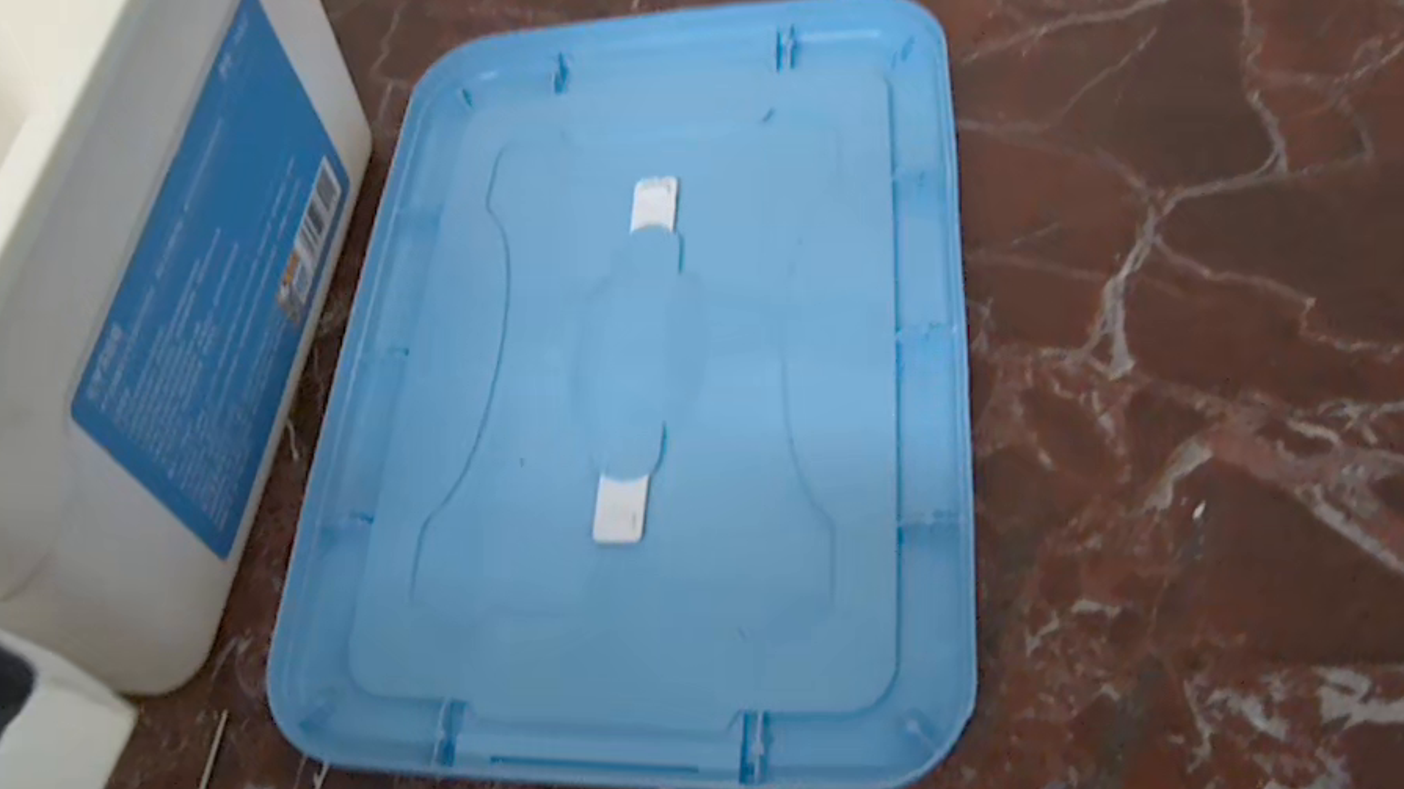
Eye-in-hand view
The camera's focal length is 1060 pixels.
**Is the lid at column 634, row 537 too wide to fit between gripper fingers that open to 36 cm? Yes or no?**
no

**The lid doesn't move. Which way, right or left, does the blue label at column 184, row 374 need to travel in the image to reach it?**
right

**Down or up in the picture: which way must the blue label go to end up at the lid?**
down

